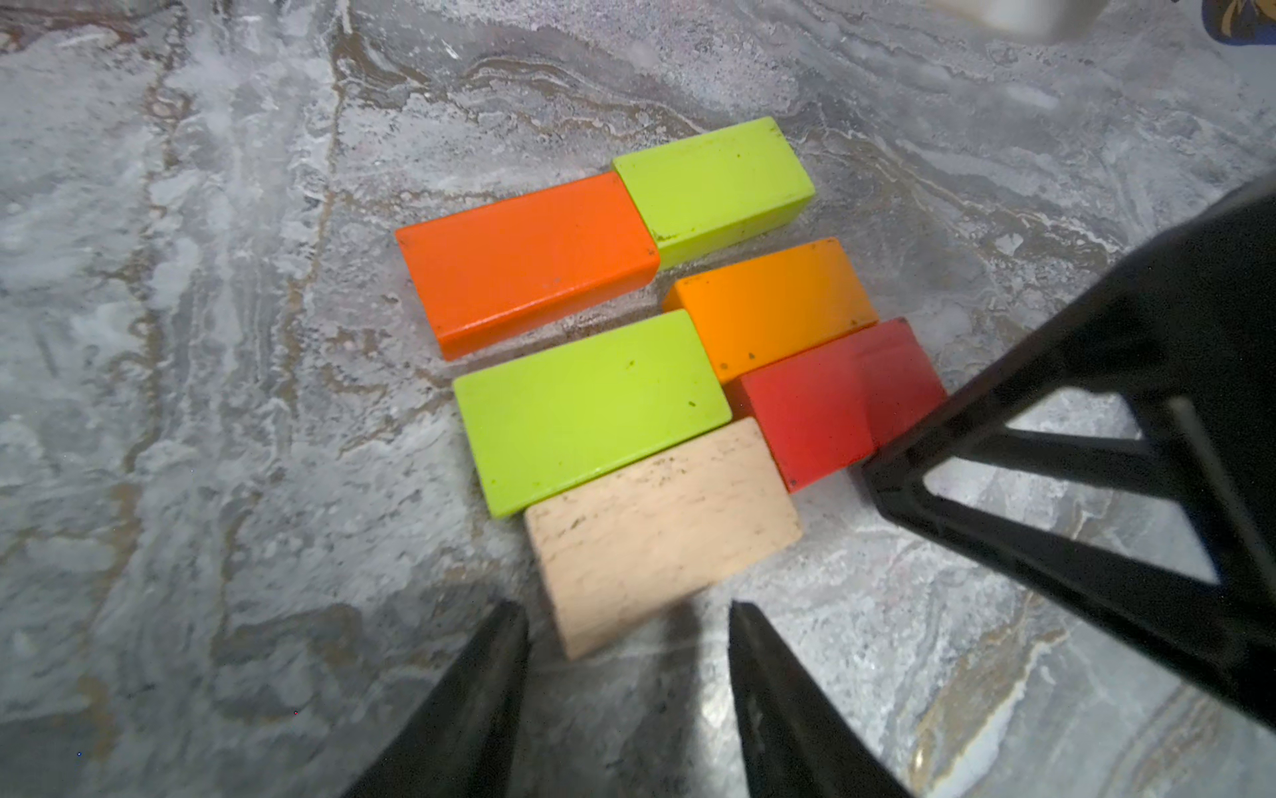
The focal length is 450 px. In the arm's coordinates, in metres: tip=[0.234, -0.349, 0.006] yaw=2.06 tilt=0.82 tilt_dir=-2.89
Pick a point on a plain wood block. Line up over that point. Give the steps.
Plain wood block: at (662, 531)
Where the gripper would land: (629, 629)
Error right in the image ≈ 0.004 m
Error up in the image ≈ 0.018 m
Image right, in the arm's axes = (cos(yaw), sin(yaw)) = (cos(2.06), sin(2.06)) = (-0.470, 0.883)
Image up, in the arm's axes = (-sin(yaw), cos(yaw)) = (-0.883, -0.470)
Move = error right · image right + error up · image up = 0.004 · (-0.470, 0.883) + 0.018 · (-0.883, -0.470) = (-0.018, -0.005) m
Target = tip + move = (0.234, -0.349) + (-0.018, -0.005) = (0.216, -0.354) m
Length of the move = √((-0.018)² + (-0.005)²) = 0.019 m
Lined up before the move (within 0.02 m)? 0.019 < 0.02, so yes
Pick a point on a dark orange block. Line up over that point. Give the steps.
Dark orange block: at (524, 259)
Where the gripper would land: (629, 629)
Error right in the image ≈ -0.026 m
Error up in the image ≈ 0.074 m
Image right, in the arm's axes = (cos(yaw), sin(yaw)) = (cos(2.06), sin(2.06)) = (-0.470, 0.883)
Image up, in the arm's axes = (-sin(yaw), cos(yaw)) = (-0.883, -0.470)
Move = error right · image right + error up · image up = -0.026 · (-0.470, 0.883) + 0.074 · (-0.883, -0.470) = (-0.053, -0.058) m
Target = tip + move = (0.234, -0.349) + (-0.053, -0.058) = (0.181, -0.407) m
Length of the move = √((-0.053)² + (-0.058)²) = 0.079 m
Lined up before the move (within 0.02 m)? 0.079 ≥ 0.02, so no
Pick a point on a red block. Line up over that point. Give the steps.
Red block: at (829, 399)
Where the gripper would land: (629, 629)
Error right in the image ≈ 0.047 m
Error up in the image ≈ 0.045 m
Image right, in the arm's axes = (cos(yaw), sin(yaw)) = (cos(2.06), sin(2.06)) = (-0.470, 0.883)
Image up, in the arm's axes = (-sin(yaw), cos(yaw)) = (-0.883, -0.470)
Move = error right · image right + error up · image up = 0.047 · (-0.470, 0.883) + 0.045 · (-0.883, -0.470) = (-0.062, 0.020) m
Target = tip + move = (0.234, -0.349) + (-0.062, 0.020) = (0.172, -0.329) m
Length of the move = √((-0.062)² + 0.020²) = 0.065 m
Lined up before the move (within 0.02 m)? 0.065 ≥ 0.02, so no
